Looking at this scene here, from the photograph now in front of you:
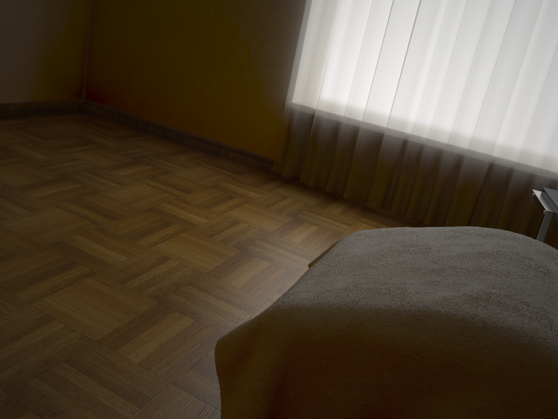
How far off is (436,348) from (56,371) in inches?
36.2

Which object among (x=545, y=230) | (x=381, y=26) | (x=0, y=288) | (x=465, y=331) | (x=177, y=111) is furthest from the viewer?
(x=177, y=111)

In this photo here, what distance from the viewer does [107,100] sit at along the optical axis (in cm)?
361

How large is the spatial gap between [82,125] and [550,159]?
2846 mm

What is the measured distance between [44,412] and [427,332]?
856mm

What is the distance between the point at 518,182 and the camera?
2.44 m

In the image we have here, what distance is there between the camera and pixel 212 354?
1441 millimetres

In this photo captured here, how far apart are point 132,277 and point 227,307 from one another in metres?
0.35

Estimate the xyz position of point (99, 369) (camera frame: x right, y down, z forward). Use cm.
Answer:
(-46, 40, 130)

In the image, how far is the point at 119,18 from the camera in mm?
3385

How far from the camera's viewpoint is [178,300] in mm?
1657

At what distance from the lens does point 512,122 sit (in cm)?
240

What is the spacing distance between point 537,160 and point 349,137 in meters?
0.95

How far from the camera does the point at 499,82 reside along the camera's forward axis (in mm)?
2363

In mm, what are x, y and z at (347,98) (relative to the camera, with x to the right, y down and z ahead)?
(383, -618, 2731)

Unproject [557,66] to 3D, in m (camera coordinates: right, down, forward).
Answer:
(1.28, -0.65, 2.24)

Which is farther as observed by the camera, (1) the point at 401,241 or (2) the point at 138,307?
(2) the point at 138,307

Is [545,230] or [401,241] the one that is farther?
[545,230]

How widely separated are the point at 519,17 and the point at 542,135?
57cm

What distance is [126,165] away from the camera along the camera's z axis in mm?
2776

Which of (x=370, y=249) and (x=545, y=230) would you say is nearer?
(x=370, y=249)

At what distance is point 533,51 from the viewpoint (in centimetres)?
229

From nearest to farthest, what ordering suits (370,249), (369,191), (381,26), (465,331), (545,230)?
(465,331) → (370,249) → (545,230) → (381,26) → (369,191)
